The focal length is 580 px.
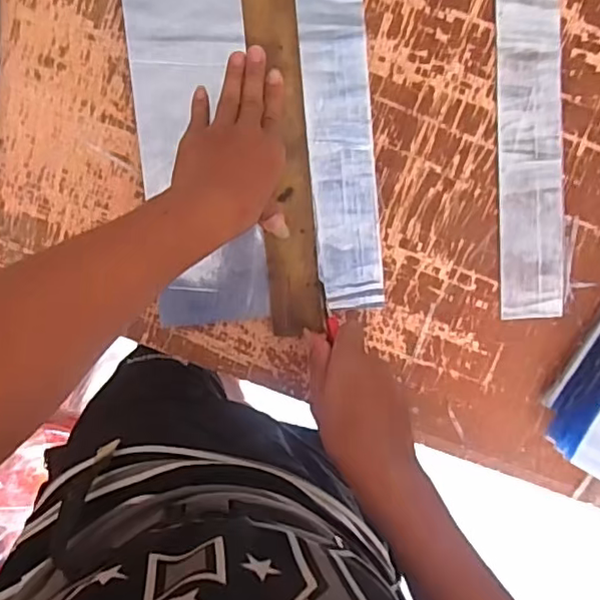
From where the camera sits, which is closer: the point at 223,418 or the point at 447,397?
the point at 447,397

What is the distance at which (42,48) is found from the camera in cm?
49.5

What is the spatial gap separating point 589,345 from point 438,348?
5.72 inches

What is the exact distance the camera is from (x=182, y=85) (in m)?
0.50

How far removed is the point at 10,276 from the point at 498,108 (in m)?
0.46

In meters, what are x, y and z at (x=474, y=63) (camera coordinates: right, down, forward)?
(0.163, -0.223, 0.542)

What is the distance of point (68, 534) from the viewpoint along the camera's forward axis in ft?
1.45

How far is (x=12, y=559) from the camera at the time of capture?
1.656 ft

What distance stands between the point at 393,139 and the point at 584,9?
0.22 m

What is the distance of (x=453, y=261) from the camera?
570 mm

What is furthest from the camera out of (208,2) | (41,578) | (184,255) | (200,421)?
(200,421)

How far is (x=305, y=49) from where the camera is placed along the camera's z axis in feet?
1.67

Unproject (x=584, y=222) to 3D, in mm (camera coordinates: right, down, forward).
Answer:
(274, -76, 577)

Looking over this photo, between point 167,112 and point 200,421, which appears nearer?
point 167,112

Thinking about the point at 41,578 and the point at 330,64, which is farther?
the point at 330,64

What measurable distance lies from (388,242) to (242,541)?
30.8cm

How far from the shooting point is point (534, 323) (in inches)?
23.21

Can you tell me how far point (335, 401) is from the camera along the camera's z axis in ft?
1.56

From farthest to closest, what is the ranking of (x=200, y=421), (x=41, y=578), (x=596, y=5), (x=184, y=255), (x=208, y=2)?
(x=200, y=421)
(x=596, y=5)
(x=208, y=2)
(x=41, y=578)
(x=184, y=255)

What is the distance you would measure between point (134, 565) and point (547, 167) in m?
0.49

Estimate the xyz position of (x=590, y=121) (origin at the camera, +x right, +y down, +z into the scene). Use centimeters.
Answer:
(27.6, -17.2, 56.2)

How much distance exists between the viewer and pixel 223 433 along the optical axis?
25.04 inches

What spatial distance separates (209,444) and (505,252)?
35.3cm
